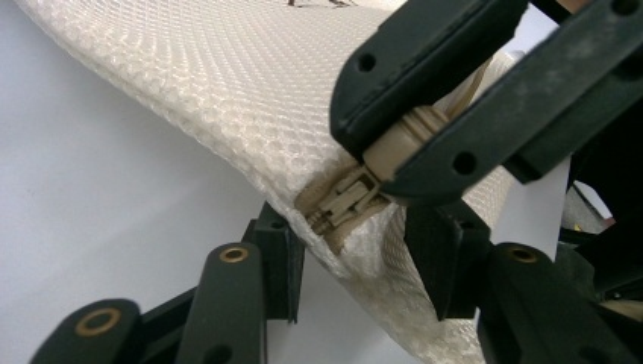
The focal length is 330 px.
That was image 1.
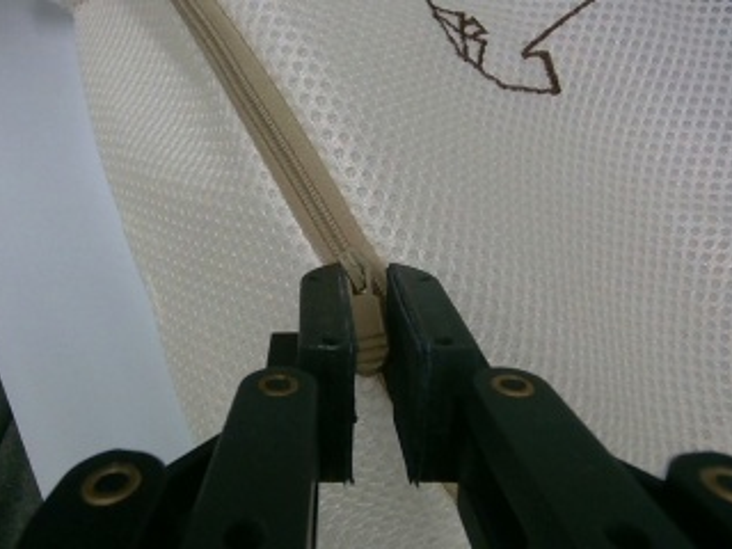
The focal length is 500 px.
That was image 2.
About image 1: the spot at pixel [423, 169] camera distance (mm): 48
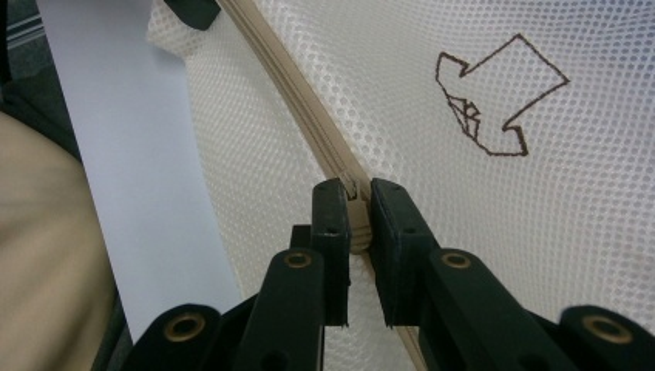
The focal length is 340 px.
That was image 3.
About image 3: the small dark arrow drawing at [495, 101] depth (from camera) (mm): 159
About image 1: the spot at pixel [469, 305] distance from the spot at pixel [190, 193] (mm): 96
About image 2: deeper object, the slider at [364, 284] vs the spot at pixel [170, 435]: spot at pixel [170, 435]
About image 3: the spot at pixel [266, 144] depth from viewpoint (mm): 144
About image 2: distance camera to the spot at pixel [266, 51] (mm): 117
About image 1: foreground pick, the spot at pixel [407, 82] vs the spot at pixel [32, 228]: spot at pixel [407, 82]
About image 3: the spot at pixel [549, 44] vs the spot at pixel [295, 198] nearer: spot at pixel [295, 198]
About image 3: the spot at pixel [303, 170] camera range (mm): 125
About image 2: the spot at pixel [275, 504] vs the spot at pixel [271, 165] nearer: spot at pixel [275, 504]
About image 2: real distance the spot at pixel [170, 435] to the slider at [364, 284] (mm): 98
